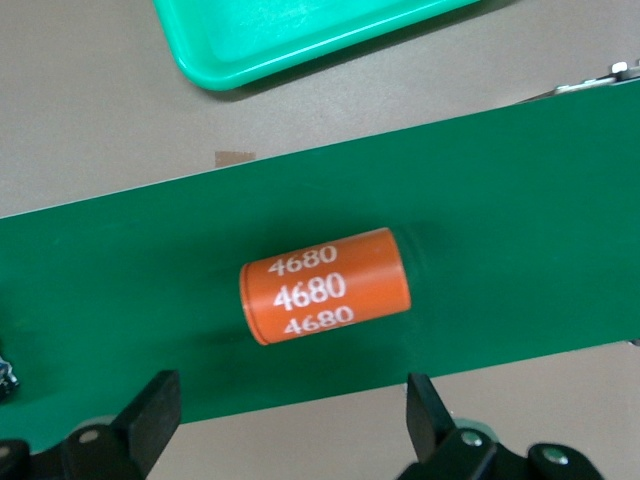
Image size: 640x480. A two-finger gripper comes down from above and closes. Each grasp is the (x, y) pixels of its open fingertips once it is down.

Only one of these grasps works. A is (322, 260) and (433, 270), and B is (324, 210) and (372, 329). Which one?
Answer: B

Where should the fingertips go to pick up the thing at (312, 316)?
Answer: [[309, 222], [338, 330]]

